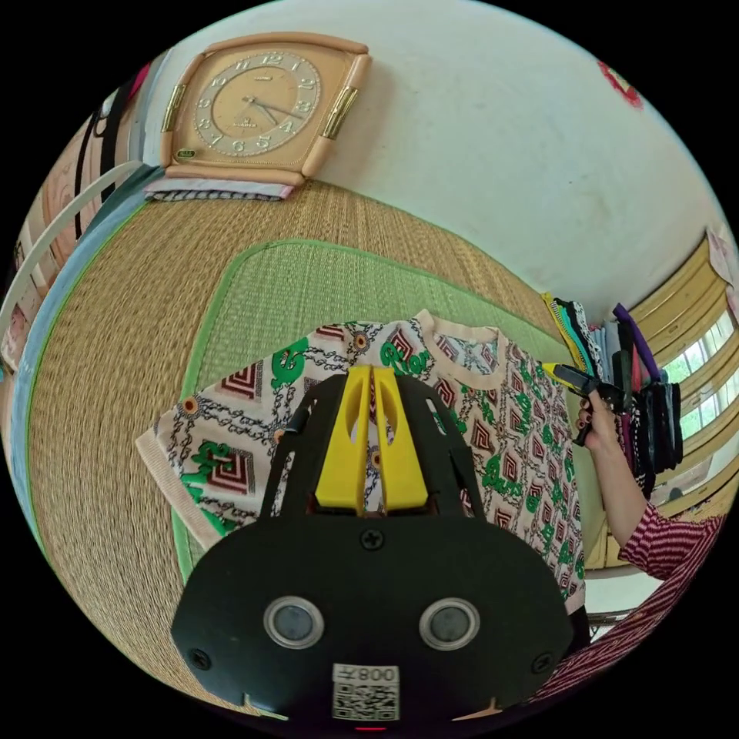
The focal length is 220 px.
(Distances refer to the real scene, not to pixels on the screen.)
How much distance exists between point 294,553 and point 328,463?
1.33 inches

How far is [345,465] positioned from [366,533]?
2.7cm

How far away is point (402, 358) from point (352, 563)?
0.249m

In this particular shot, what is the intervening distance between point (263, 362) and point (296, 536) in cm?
18.9

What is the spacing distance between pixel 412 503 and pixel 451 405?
0.749 feet

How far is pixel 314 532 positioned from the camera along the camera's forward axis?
48 mm

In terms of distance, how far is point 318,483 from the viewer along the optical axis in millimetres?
67

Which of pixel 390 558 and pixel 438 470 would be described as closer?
pixel 390 558

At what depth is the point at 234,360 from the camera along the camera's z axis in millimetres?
192

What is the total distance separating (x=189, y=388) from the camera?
16.4cm

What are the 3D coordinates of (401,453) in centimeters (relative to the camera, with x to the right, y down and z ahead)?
(1.0, 2.8, 7.6)

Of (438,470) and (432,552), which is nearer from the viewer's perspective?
(432,552)

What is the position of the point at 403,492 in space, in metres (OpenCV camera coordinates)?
(0.010, 0.037, 0.065)

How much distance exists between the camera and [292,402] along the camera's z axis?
19.8 centimetres

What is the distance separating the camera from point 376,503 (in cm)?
18.1

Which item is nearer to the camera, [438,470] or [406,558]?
[406,558]

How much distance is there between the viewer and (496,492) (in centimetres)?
25.9

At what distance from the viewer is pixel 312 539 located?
1.82 inches

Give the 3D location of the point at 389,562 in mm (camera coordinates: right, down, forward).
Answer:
(4, 46, 42)

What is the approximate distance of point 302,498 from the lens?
61mm

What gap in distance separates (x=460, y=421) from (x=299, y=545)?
264 mm
